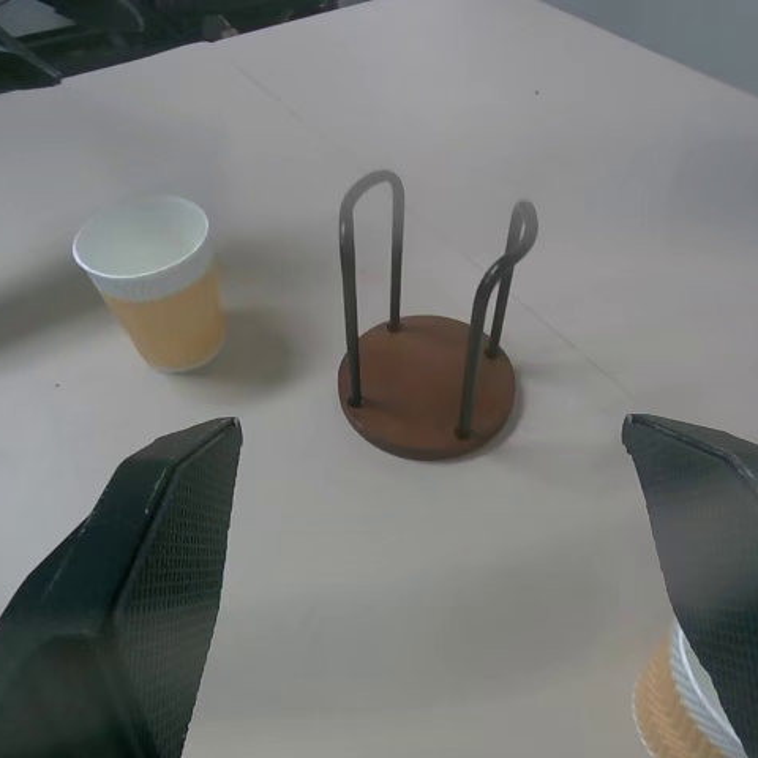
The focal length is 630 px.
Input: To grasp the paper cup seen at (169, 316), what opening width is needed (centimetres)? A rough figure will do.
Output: 7 centimetres
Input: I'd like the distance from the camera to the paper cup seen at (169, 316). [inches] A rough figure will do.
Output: 13 inches
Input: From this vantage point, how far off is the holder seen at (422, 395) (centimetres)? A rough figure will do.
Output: 35 centimetres
